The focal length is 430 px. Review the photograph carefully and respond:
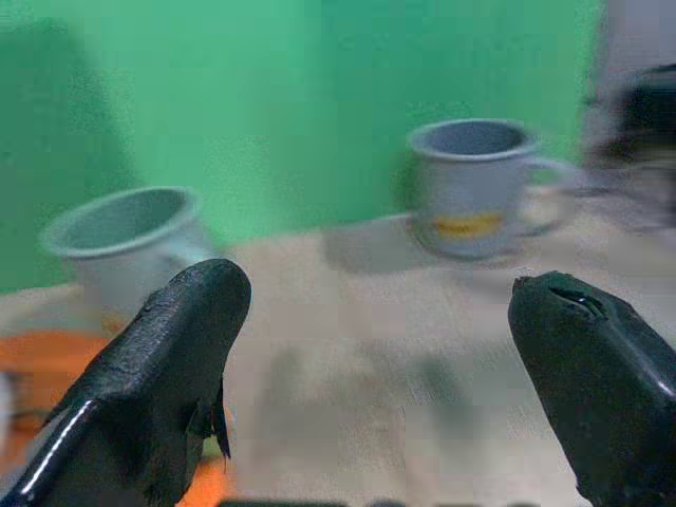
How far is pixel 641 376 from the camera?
0.06 meters

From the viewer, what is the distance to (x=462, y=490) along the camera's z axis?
204 mm

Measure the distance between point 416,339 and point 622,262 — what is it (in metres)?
0.17

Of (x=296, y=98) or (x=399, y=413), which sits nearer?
(x=399, y=413)

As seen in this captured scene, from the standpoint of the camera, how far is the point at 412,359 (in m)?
0.28

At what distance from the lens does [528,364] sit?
0.311ft

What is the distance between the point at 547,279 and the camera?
0.09 meters

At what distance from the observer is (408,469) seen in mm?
217

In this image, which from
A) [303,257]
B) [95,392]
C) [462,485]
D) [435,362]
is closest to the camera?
[95,392]

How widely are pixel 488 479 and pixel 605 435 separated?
16.1cm

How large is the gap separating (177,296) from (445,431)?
19.8 centimetres

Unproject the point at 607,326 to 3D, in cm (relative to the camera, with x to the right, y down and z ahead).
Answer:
(4.4, 1.2, 7.0)

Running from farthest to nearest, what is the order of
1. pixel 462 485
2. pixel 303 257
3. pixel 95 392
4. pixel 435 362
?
pixel 303 257
pixel 435 362
pixel 462 485
pixel 95 392

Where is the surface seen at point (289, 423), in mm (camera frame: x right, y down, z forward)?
(-30, 98, 250)

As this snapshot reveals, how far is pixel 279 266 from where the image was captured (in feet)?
1.26

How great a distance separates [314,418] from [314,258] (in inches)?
6.55

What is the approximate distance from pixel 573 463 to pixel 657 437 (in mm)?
21

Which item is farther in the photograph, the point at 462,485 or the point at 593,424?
the point at 462,485

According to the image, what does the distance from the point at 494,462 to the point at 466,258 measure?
0.565 feet

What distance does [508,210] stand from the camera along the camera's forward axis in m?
0.33

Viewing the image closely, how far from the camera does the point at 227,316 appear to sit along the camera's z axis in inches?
3.47

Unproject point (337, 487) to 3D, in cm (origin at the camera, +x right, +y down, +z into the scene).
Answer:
(-0.2, 11.7, 21.5)

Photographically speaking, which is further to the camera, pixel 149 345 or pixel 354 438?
pixel 354 438
